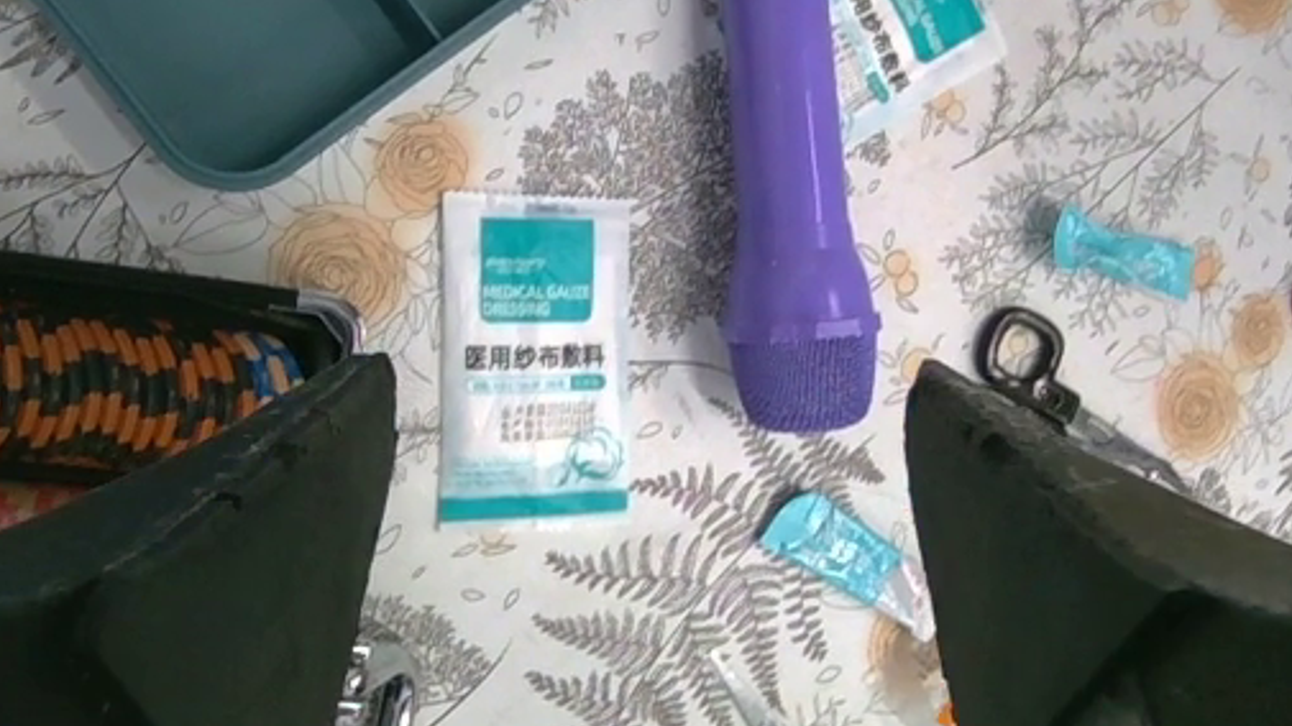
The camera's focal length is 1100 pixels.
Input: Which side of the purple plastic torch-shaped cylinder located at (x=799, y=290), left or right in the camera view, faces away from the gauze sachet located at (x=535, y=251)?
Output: Right.
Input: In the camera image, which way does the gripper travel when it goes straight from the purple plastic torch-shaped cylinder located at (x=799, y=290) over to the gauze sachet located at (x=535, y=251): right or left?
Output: Left.
